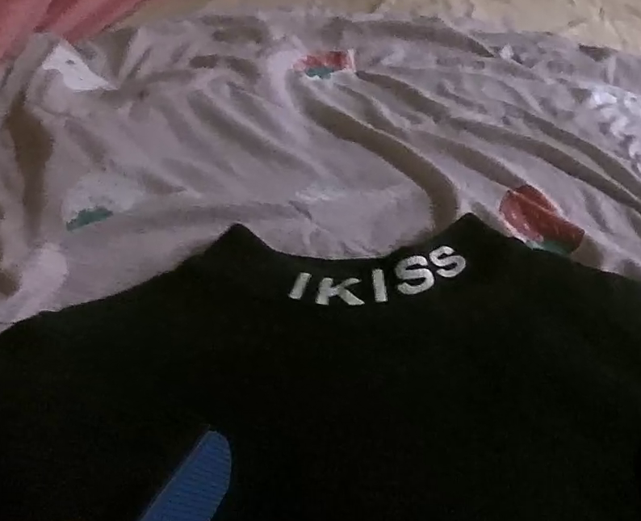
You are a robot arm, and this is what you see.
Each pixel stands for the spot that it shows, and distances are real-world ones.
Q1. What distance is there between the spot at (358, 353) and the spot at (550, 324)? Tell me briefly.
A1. Around 9.5 cm, point to point.

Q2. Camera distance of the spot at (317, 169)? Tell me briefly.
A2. About 33.2 cm.

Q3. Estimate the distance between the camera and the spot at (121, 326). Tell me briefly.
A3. Roughly 23.8 cm from the viewpoint.

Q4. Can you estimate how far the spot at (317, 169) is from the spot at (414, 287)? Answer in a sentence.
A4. They're about 12.7 cm apart.

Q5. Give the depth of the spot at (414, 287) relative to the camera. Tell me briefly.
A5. About 24.0 cm.

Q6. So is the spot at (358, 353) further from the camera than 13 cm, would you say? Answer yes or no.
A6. Yes.

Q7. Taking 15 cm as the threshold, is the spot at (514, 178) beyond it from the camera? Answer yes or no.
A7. Yes.

